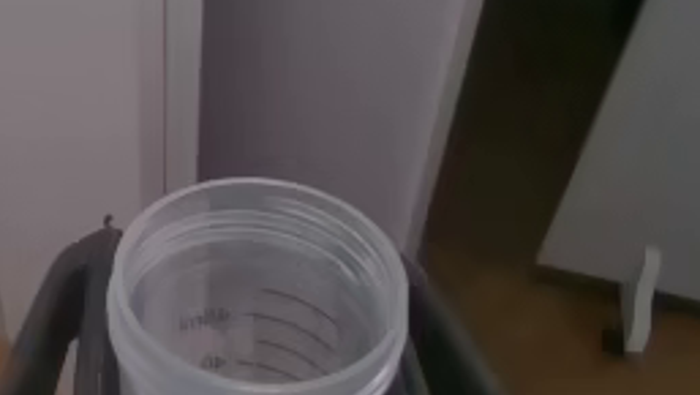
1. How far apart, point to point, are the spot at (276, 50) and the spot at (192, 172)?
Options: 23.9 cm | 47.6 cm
23.9 cm
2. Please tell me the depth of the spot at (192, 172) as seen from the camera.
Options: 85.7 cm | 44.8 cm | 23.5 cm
85.7 cm
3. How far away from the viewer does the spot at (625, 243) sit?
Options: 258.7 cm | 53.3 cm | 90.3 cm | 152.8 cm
152.8 cm
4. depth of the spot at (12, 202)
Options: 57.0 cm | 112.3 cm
112.3 cm
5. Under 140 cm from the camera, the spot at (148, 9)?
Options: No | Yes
Yes
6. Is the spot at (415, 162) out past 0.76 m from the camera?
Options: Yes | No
Yes
